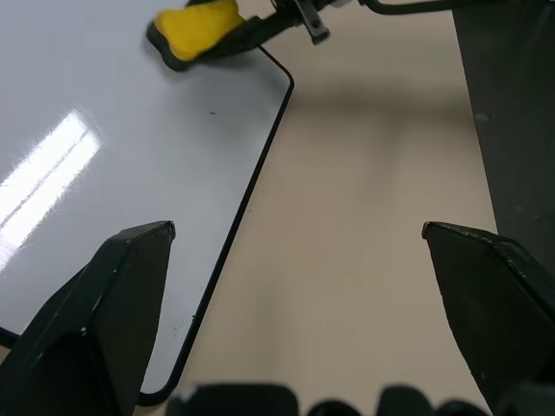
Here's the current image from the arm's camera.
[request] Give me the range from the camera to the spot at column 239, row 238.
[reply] 0.215 m.
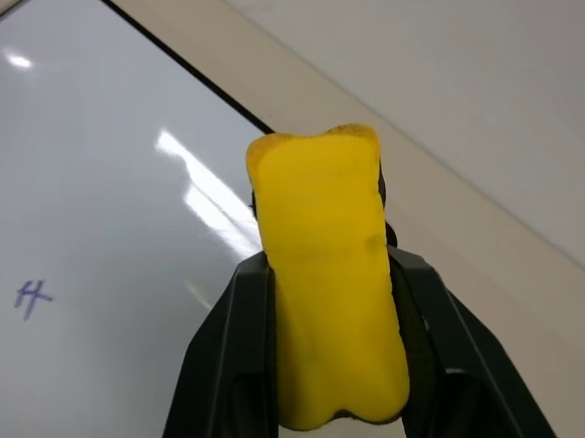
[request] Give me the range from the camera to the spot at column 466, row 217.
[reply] 0.245 m.
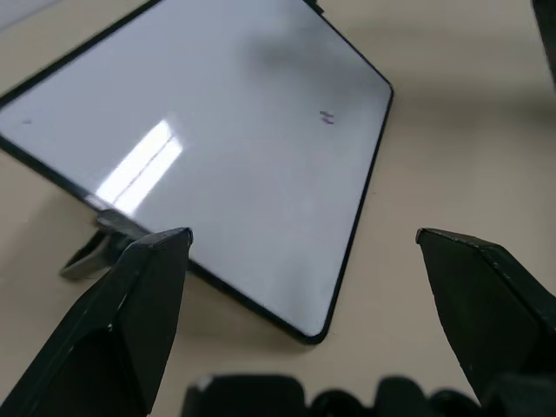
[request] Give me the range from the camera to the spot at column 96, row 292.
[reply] 0.064 m.
